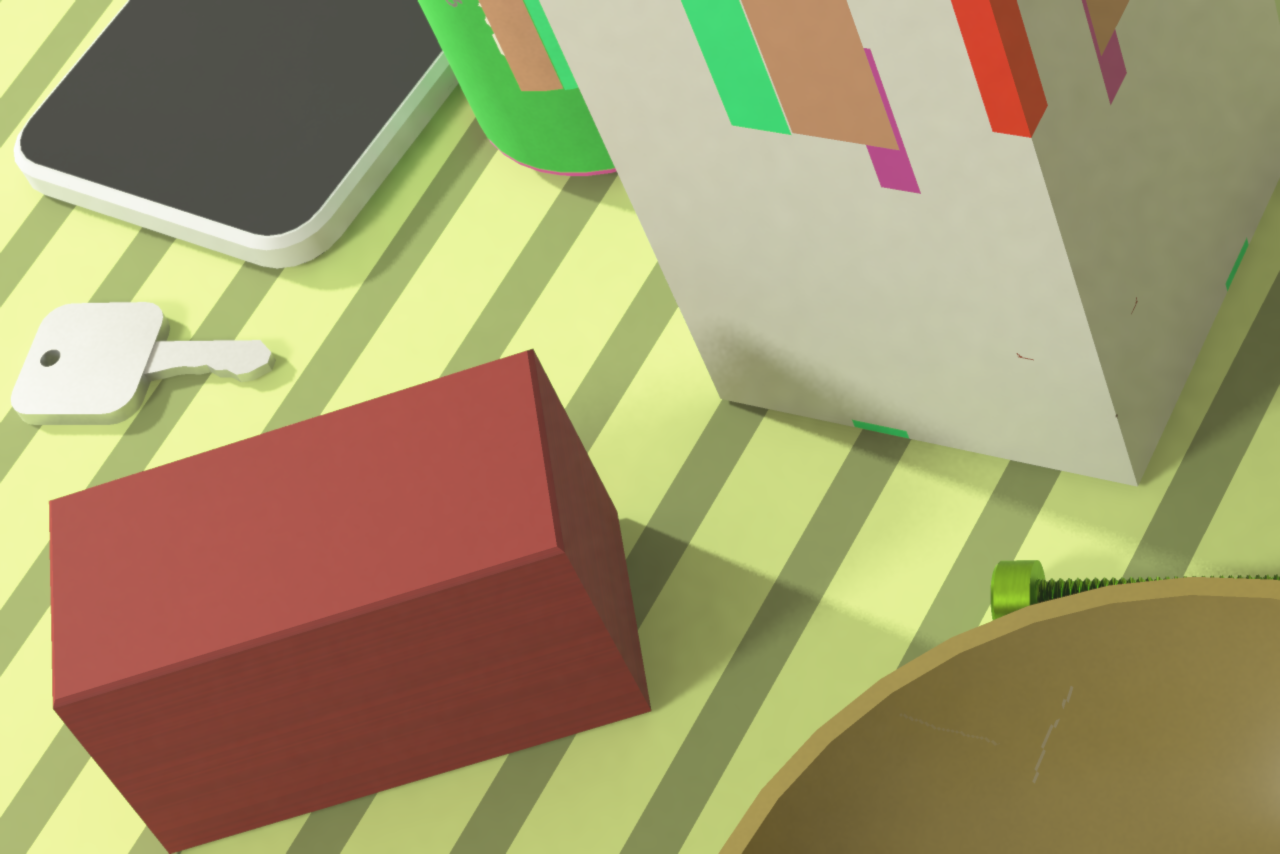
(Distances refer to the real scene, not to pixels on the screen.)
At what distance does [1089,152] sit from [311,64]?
0.631 feet

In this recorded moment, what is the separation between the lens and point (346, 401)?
1.792 feet

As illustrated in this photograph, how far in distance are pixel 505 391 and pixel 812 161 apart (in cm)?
5.9

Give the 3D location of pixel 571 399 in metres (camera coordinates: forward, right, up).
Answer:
(0.531, -0.011, 0.005)

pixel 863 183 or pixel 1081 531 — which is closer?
pixel 863 183

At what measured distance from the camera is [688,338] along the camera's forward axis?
0.532m

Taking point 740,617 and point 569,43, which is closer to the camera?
point 569,43

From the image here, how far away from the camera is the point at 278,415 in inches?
21.61

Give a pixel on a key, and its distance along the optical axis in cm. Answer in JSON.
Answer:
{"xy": [116, 363], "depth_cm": 56.4}

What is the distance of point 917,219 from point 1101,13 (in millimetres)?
39

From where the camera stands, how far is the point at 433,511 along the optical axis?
0.466 metres

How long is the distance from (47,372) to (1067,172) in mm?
210

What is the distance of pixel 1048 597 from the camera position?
46.9cm

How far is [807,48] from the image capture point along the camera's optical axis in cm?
43.2

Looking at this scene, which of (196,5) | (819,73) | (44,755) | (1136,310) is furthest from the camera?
(196,5)

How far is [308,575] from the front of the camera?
1.527 ft

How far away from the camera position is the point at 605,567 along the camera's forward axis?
485mm

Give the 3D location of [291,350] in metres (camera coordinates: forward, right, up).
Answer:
(0.558, -0.061, 0.013)
